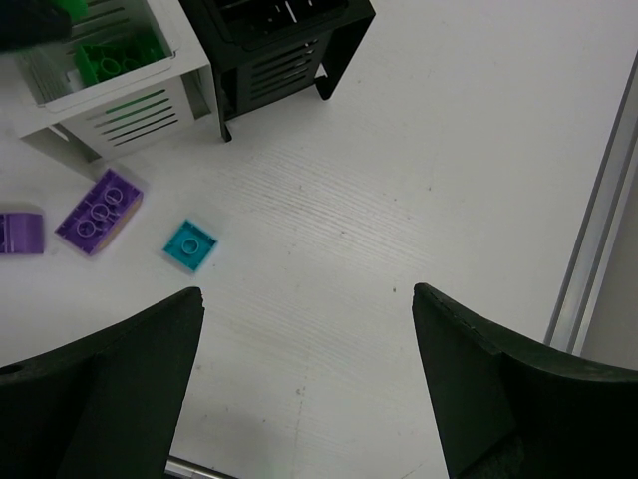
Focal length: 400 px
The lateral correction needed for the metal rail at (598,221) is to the right.
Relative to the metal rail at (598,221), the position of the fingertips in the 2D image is lower.
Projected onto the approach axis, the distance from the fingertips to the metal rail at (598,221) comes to 214 mm.
